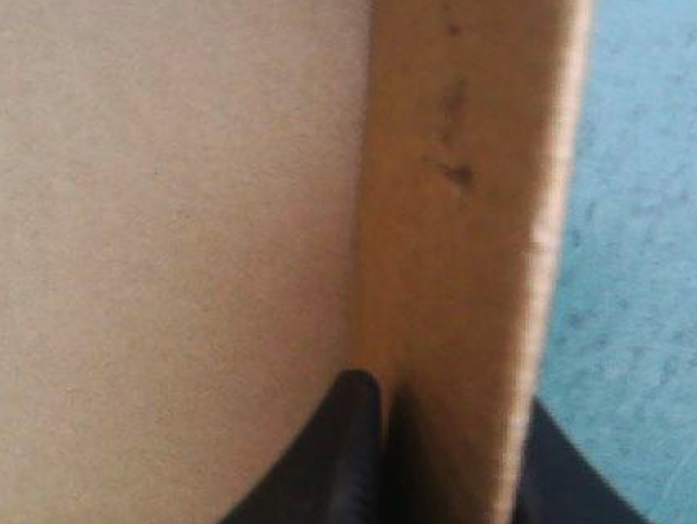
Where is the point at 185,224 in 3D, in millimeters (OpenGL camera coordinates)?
(-36, 8, -183)

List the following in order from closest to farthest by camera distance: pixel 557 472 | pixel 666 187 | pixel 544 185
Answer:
pixel 544 185 < pixel 557 472 < pixel 666 187

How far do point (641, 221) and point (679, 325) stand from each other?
25 millimetres

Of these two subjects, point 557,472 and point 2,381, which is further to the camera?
point 2,381

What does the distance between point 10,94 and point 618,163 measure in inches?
5.22

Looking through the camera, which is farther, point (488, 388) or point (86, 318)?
point (86, 318)

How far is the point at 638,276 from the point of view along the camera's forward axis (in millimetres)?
179

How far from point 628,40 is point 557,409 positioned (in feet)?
0.276

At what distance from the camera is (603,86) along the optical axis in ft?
0.566

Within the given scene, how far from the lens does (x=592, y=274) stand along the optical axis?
0.590 ft

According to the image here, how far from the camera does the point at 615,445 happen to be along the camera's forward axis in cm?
18.6

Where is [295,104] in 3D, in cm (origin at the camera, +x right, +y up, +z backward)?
(-1.1, 3.4, -17.7)

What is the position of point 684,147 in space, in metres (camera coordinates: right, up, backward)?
(0.074, 0.025, -0.174)

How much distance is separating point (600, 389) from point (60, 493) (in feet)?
0.410

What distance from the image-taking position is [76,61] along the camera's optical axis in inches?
7.04

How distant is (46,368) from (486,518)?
0.134 meters

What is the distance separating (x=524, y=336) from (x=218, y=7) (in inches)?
5.00

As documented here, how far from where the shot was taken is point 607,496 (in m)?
0.084

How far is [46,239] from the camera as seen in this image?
0.609ft

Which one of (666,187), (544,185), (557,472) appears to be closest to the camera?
(544,185)

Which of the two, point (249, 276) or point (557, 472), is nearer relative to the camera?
point (557, 472)

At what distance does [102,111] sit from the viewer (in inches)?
7.10

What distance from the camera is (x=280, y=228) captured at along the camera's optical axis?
0.182 m
